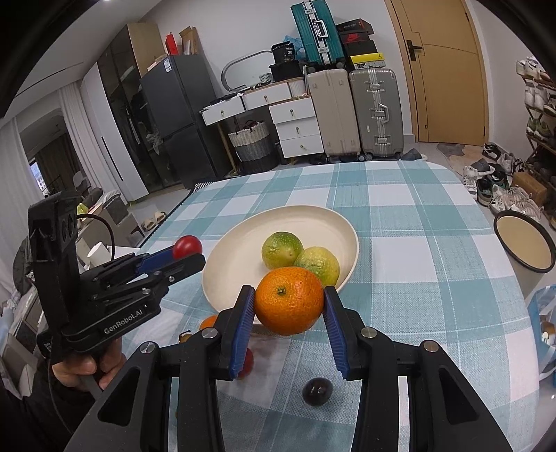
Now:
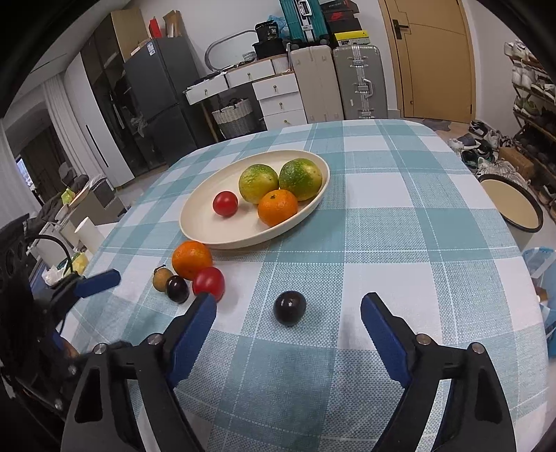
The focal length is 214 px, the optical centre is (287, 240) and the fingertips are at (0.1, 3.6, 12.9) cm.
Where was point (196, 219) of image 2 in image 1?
[218, 280]
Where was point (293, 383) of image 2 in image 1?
out of view
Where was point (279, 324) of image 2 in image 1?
[307, 404]
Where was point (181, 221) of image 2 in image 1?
[203, 284]
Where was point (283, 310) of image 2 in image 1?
[312, 396]
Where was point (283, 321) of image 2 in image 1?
[311, 404]
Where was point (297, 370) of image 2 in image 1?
[322, 441]
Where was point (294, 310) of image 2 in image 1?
[322, 395]
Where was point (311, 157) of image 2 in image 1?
[335, 220]
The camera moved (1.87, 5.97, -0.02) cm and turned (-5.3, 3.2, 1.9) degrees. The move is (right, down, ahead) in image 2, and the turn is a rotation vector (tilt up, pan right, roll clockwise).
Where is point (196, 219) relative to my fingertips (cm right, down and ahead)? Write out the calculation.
In image 1: (218, 280)
Lens distortion: too large to triangulate
Depth by eye ≈ 27.3 cm
Right of the camera ≈ -12.6 cm
Down from the camera ≈ -2.8 cm
Offset = (right, down, depth) − fingertips = (-12.6, -2.8, 27.3) − (0.1, 3.6, 12.9) = (-12.7, -6.4, 14.4) cm
Would closing now pinch that exact spot? no
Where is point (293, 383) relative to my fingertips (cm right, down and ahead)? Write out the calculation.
In image 1: out of view, so can't triangulate
Depth by eye ≈ 12.3 cm
Right of the camera ≈ 0.4 cm
Down from the camera ≈ 9.9 cm
Offset = (right, down, depth) − fingertips = (0.4, 9.9, 12.3) − (0.1, 3.6, 12.9) = (0.3, 6.3, -0.6) cm
Would closing now pinch that exact spot? no
